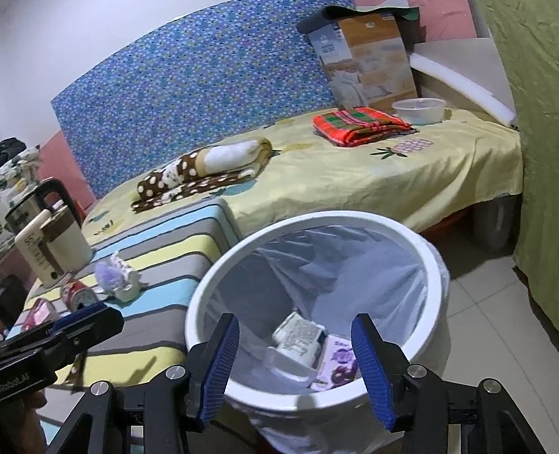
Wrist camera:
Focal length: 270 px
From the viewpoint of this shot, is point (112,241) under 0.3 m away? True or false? false
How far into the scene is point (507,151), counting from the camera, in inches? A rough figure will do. 21 in
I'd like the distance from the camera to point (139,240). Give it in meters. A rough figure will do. 0.48 m
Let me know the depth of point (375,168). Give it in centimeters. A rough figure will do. 61 cm
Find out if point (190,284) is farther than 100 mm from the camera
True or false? true
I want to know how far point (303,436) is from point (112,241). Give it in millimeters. 567 mm
